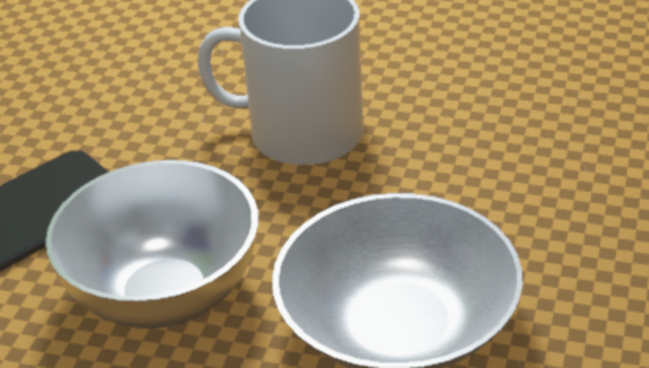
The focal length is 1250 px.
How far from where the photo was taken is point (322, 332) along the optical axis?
79.1 cm

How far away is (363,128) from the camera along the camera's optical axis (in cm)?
97.1

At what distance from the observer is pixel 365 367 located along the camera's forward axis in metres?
0.729

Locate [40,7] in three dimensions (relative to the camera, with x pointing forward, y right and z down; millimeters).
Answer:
(1140, -259, -161)

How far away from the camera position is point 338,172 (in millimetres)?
931

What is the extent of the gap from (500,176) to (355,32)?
0.151m

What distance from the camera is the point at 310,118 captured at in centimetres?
91.3

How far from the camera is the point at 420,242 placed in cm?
84.0

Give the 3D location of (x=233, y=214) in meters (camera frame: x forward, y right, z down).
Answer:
(0.848, -0.062, 0.021)

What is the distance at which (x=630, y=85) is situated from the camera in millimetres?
997

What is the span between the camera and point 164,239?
0.869m

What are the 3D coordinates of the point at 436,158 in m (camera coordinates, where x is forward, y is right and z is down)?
(0.938, 0.084, -0.020)

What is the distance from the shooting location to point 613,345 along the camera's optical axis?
782mm
